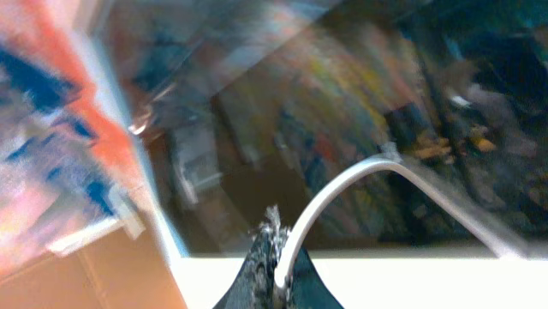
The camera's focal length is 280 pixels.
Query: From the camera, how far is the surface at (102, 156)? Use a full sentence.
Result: From the look of it, the surface at (102, 156) is 98.9cm from the camera.
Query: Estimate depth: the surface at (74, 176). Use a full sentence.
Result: From the lens, the surface at (74, 176) is about 91.4cm away.
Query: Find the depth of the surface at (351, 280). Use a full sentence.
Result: Relative to the camera, the surface at (351, 280) sits at a depth of 50.2cm.
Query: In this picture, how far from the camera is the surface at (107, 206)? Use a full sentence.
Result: Looking through the camera, the surface at (107, 206) is about 95.3cm away.
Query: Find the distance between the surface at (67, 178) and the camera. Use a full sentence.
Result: The camera is separated from the surface at (67, 178) by 90.0cm.
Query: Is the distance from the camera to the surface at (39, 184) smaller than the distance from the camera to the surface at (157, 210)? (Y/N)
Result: Y.
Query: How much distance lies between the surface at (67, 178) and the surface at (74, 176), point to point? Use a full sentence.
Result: The surface at (74, 176) lies at a distance from the surface at (67, 178) of about 1.9cm.
